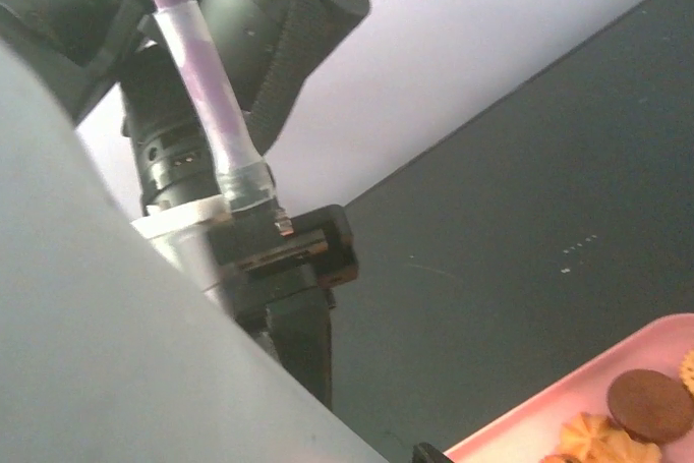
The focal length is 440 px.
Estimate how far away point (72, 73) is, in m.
0.164
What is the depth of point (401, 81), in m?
0.629
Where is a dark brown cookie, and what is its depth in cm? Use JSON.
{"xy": [649, 401], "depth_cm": 27.2}
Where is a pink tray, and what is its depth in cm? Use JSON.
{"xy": [517, 440], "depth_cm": 31.7}
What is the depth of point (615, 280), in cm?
35.2
